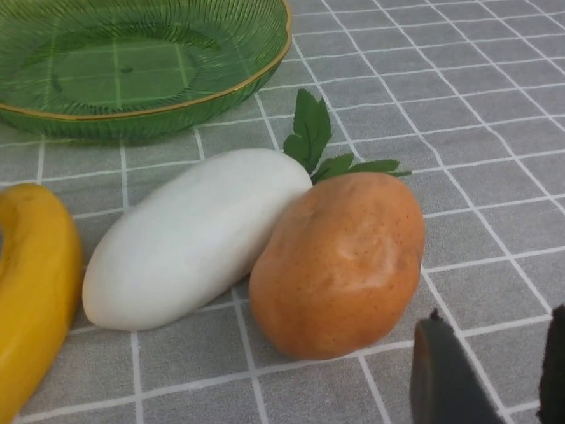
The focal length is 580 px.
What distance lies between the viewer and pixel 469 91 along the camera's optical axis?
1.433ft

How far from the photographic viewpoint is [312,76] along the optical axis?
17.72 inches

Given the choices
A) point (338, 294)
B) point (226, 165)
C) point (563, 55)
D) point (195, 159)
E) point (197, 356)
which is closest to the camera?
point (338, 294)

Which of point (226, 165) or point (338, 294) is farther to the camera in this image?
point (226, 165)

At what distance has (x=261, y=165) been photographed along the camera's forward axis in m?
0.295

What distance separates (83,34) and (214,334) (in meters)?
0.328

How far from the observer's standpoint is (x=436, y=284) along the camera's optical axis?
0.949 feet

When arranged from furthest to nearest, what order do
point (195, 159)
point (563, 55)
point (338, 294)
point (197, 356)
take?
point (563, 55) > point (195, 159) > point (197, 356) > point (338, 294)

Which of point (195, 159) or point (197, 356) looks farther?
point (195, 159)

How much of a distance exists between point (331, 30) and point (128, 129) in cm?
23.8

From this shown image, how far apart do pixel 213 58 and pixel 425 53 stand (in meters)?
0.176

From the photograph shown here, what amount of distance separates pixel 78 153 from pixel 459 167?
24.0cm

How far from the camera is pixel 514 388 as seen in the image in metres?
0.246

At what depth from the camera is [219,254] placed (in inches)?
10.32

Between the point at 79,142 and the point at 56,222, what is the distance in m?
0.117

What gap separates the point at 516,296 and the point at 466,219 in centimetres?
5.8

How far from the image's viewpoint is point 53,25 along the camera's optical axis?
0.478 meters

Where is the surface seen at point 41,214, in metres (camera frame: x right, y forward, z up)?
(-0.114, 0.272, -0.001)

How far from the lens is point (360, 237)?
0.232 metres

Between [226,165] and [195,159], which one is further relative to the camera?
[195,159]

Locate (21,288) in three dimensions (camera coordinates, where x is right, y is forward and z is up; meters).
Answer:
(-0.106, 0.232, -0.031)

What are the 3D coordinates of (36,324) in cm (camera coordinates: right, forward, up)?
(-9.7, 22.7, -4.4)

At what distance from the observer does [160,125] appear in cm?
35.7
